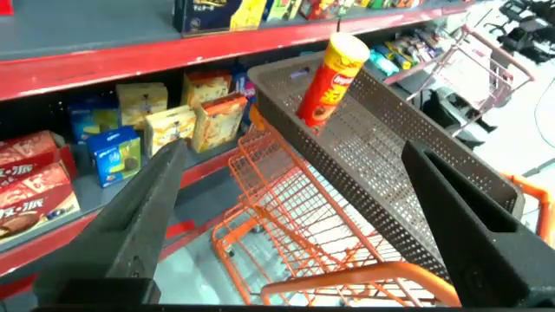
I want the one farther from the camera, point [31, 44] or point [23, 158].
Point [23, 158]
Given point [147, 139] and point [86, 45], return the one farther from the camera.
Point [147, 139]
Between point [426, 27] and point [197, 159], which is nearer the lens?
Point [197, 159]
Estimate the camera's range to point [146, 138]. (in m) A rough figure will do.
Roughly 0.68 metres
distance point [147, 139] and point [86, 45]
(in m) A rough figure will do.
Roughly 0.34 metres
